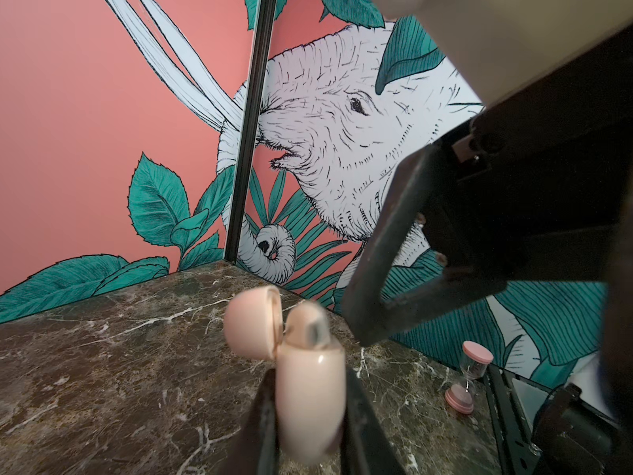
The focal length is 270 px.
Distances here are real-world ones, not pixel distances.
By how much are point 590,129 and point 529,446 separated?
51.4cm

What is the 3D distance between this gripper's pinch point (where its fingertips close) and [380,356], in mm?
504

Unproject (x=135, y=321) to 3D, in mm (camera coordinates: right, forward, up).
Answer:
(-327, 475, -140)

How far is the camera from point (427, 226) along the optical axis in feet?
0.40

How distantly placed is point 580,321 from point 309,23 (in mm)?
876

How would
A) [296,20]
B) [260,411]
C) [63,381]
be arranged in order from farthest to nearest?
[296,20] > [63,381] > [260,411]

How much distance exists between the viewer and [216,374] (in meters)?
0.41

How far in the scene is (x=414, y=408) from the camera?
1.456 ft

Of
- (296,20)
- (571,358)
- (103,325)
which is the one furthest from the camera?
(296,20)

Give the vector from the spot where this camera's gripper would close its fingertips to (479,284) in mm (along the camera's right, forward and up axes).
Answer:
(72, 19, 30)

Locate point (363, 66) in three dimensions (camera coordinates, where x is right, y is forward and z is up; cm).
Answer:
(11.4, 64.3, 39.0)

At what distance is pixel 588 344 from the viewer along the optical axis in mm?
540

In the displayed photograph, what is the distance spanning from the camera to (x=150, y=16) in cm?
50.3

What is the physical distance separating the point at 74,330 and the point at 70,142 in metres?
0.30

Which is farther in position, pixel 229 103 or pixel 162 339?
pixel 229 103

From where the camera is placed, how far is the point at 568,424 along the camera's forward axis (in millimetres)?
289

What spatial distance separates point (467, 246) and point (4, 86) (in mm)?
608

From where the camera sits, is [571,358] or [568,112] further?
[571,358]

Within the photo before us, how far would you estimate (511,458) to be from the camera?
38.5 cm

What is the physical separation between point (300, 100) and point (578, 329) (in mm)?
786

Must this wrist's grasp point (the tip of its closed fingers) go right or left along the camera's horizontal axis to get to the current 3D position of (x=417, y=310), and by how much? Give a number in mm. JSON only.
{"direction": "right", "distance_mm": 40}

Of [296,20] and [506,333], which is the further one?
[296,20]

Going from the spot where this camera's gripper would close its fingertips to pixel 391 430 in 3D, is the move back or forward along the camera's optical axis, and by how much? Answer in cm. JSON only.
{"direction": "forward", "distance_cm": 30.0}

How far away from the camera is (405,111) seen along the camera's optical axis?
0.62 meters

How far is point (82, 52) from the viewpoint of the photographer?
42.9cm

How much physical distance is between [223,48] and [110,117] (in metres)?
0.33

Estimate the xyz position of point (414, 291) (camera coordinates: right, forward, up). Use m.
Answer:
(0.038, 0.105, -0.019)
